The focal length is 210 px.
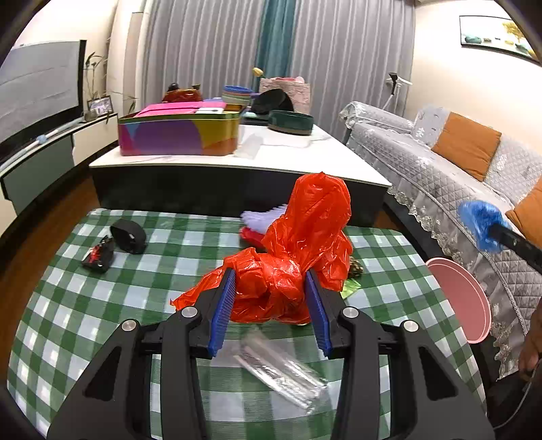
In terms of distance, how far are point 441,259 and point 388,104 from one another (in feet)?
6.69

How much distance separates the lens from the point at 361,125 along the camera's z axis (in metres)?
1.36

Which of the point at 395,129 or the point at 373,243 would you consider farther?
the point at 395,129

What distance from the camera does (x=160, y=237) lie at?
0.977 feet

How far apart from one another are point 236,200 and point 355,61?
2221 mm

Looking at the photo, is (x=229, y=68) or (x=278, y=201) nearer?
(x=278, y=201)

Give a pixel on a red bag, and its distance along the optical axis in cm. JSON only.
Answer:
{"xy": [298, 257], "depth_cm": 11.8}

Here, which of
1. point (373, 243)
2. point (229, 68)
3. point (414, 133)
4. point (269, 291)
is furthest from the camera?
point (229, 68)

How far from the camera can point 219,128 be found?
1.007ft

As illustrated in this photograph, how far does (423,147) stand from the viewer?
114.5 cm

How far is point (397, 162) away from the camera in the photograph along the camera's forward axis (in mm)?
959

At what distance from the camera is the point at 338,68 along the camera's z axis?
1.62m

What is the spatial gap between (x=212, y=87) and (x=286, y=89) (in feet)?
4.57

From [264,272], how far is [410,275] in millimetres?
309

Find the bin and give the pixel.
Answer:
(464, 298)

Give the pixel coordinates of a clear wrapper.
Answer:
(280, 365)

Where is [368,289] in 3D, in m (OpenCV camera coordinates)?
(0.139, 0.098, 0.264)

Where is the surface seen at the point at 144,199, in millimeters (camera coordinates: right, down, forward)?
(-230, -39, 328)

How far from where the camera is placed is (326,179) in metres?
0.11

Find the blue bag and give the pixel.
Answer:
[480, 220]

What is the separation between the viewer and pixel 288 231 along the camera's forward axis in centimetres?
12.2
